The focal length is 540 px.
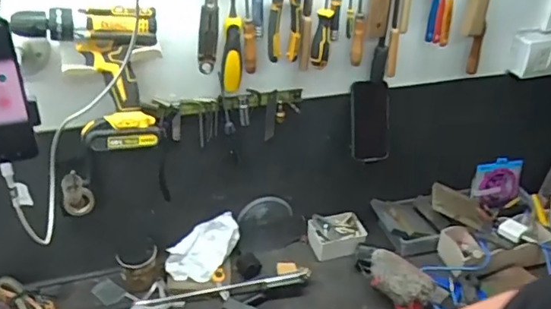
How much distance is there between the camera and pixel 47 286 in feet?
3.305

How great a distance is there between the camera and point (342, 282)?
1.026 meters

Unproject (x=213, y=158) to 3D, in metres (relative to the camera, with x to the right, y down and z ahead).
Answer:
(-0.114, 0.007, 0.979)

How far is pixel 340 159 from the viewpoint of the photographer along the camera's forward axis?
3.489ft

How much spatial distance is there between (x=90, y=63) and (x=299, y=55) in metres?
0.327

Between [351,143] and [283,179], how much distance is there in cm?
15.1

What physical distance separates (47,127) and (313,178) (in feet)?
1.636

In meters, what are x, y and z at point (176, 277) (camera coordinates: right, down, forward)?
(-0.185, 0.231, 1.008)

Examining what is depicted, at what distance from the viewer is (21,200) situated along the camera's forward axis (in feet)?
2.086

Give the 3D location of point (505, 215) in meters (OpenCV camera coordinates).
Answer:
(0.459, 0.123, 1.094)

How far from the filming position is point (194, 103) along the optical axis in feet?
2.920

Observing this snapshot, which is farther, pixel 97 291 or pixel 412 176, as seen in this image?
pixel 412 176

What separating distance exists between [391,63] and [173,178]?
17.22 inches

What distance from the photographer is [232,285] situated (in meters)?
1.007

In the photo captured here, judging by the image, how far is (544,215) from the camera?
1113 mm

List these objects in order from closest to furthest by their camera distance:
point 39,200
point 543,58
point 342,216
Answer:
point 39,200 → point 543,58 → point 342,216

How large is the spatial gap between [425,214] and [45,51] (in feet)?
2.477

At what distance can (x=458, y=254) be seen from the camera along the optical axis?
42.39 inches

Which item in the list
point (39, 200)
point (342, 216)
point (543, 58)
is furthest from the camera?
point (342, 216)

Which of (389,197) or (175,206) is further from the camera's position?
(389,197)

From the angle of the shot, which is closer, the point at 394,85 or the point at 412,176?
the point at 394,85

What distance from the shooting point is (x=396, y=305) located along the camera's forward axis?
0.943 m

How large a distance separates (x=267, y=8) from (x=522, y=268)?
707 millimetres
